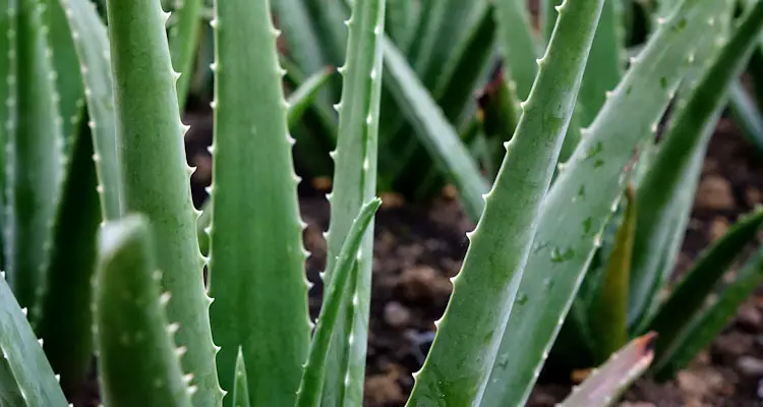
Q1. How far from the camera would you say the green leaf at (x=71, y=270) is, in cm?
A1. 84.5

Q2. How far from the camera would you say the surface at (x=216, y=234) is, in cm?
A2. 71.9

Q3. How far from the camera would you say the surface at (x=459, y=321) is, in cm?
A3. 66.0

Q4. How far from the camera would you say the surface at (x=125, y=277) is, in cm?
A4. 53.0

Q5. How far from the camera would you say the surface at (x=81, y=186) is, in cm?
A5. 82.9

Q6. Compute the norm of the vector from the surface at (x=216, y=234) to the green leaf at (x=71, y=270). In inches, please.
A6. 6.8

